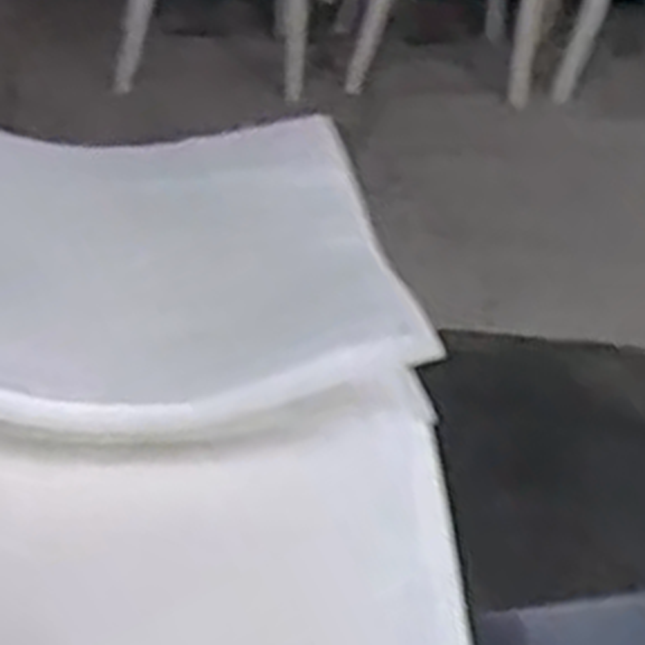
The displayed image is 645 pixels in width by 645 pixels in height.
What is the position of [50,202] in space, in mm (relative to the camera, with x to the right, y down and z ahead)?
(-298, -131, 1496)

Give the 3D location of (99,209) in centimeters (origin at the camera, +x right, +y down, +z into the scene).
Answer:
(-24.6, -12.4, 151.0)

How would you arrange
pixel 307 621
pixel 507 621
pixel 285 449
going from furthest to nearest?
pixel 507 621, pixel 285 449, pixel 307 621

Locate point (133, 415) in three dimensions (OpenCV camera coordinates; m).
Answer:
(-0.178, 0.087, 1.300)

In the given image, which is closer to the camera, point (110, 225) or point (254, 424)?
point (254, 424)

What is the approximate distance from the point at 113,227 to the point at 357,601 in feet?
1.73

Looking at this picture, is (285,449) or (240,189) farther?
(240,189)

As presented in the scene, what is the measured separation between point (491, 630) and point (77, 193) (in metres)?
0.64

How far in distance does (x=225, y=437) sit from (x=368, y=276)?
0.23 meters

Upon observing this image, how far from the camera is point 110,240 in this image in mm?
1483

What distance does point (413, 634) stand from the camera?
3.871 ft

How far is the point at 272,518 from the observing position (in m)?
1.25

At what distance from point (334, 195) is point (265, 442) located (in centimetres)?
37.1

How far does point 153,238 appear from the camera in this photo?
1484mm

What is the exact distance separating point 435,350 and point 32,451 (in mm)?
392

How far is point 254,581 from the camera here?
47.13 inches

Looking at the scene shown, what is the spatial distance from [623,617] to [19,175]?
31.34 inches

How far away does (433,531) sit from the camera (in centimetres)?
124.8

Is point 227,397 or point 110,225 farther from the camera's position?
point 110,225

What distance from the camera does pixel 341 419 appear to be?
131.8 centimetres

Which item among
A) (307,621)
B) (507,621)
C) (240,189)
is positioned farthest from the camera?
(240,189)

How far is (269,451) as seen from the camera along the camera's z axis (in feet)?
4.28

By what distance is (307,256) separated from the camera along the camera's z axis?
1435mm
